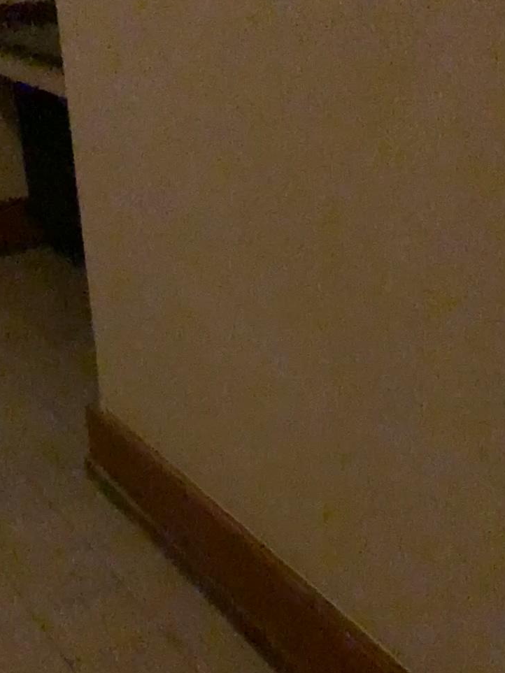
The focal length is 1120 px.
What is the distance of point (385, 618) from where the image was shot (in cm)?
181

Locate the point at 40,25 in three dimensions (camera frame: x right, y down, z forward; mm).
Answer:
(-793, -1156, 4222)

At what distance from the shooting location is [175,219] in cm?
218

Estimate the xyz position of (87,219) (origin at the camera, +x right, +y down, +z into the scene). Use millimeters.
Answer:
(-379, -267, 2576)

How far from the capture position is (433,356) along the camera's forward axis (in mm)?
1542

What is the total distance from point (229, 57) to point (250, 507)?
33.2 inches

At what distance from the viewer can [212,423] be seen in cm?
223

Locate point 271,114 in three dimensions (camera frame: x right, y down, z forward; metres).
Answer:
(0.03, -0.35, 1.78)

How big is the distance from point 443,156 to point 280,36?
41 cm

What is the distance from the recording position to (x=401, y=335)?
159cm

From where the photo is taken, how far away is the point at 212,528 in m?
2.29

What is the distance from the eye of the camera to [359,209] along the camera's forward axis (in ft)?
5.30

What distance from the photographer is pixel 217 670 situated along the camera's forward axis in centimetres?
213

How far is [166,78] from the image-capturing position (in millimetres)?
2088
